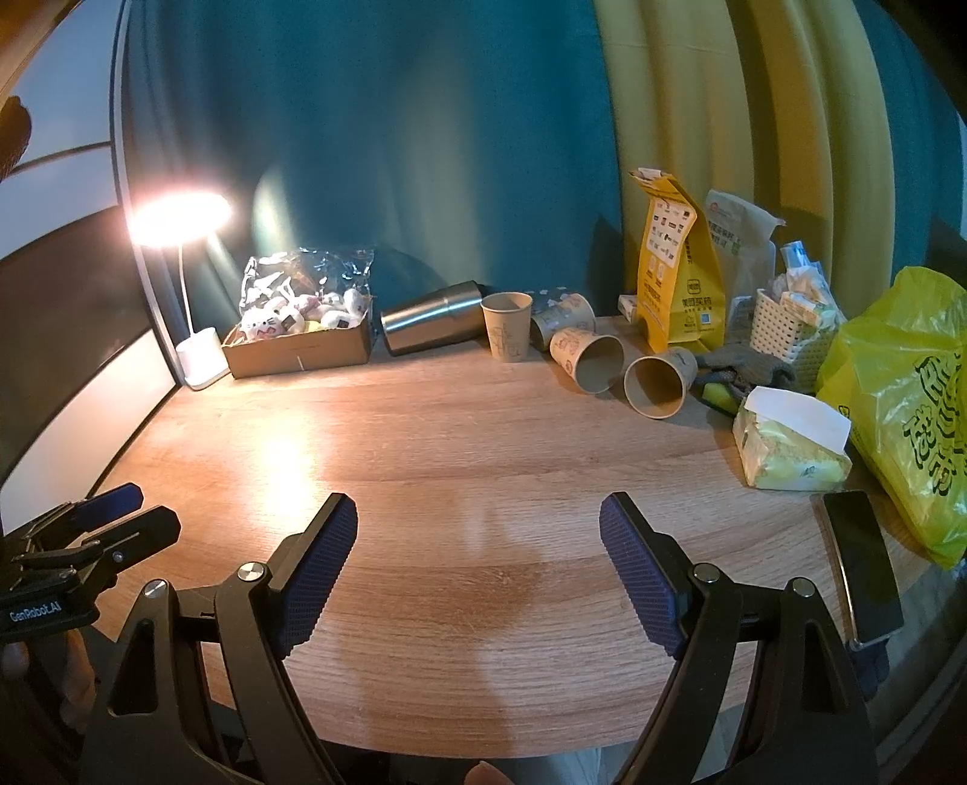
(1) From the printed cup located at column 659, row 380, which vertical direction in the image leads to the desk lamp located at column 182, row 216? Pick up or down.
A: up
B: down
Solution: A
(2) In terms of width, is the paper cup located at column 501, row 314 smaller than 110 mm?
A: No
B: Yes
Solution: B
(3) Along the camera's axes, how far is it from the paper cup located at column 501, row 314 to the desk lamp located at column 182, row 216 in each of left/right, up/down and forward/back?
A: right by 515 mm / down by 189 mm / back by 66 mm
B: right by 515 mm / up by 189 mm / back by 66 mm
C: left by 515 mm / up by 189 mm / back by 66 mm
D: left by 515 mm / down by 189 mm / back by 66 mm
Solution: C
